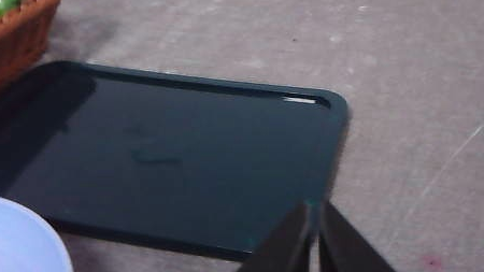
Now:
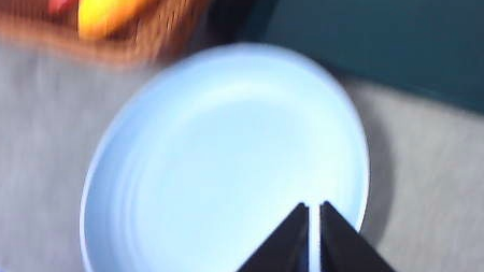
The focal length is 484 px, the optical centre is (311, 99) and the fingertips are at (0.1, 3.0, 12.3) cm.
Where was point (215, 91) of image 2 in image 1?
out of view
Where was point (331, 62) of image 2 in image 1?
[57, 214]
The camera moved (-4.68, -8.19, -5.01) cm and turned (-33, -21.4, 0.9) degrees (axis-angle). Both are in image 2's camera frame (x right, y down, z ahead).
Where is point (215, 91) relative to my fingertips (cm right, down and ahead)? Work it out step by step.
Same point in image 1: out of view, so can't triangulate
Depth by eye ≈ 36.1 cm
Right of the camera = (x - centre x) × depth / focal length = (215 - 311) × 36.1 / 484 = -7.2 cm
Down from the camera = (y - centre y) × depth / focal length = (91 - 99) × 36.1 / 484 = -0.6 cm
From the fingertips = (right, down, depth) - fingertips = (-7.2, -0.6, 36.1) - (0.1, 3.0, 12.3) = (-7.3, -3.6, 23.8) cm
If I closed now, would that point be between the fingertips? no
